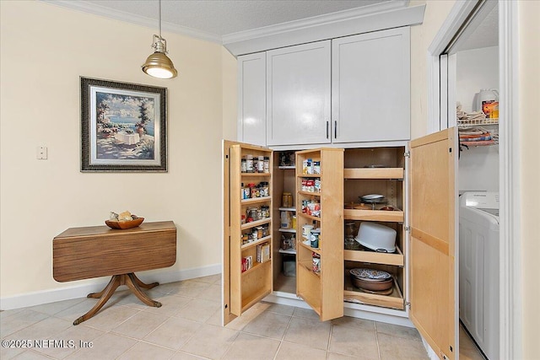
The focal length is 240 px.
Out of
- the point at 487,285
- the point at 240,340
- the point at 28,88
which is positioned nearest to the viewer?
the point at 487,285

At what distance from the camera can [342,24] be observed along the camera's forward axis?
6.41 feet

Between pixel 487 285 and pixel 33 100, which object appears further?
pixel 33 100

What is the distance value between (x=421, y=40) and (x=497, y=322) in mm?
1869

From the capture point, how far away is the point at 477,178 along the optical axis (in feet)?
7.13

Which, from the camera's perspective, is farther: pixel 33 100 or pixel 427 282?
pixel 33 100

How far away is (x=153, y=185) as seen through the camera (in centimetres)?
260

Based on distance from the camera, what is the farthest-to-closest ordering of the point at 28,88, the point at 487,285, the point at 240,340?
the point at 28,88
the point at 240,340
the point at 487,285

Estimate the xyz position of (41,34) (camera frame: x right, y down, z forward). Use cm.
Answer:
(-206, -132, 218)

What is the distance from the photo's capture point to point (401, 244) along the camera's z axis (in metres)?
2.12

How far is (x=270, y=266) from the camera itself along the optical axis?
2.20 m

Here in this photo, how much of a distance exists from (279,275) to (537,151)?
2300mm

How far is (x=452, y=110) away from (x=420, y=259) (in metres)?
1.00

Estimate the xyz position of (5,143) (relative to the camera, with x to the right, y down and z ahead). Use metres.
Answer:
(-2.29, -0.31, 2.09)

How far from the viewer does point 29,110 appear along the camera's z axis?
7.07ft

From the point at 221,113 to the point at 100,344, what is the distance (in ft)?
7.84

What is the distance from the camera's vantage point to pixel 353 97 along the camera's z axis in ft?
6.54

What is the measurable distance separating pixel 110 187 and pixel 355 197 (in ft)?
8.13

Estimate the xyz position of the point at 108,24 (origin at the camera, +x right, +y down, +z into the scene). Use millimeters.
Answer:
(-1603, -1548, 2398)

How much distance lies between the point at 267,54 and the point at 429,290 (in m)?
2.23

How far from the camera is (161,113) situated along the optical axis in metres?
2.59

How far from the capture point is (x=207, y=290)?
8.25 ft

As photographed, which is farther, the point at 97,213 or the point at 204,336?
the point at 97,213
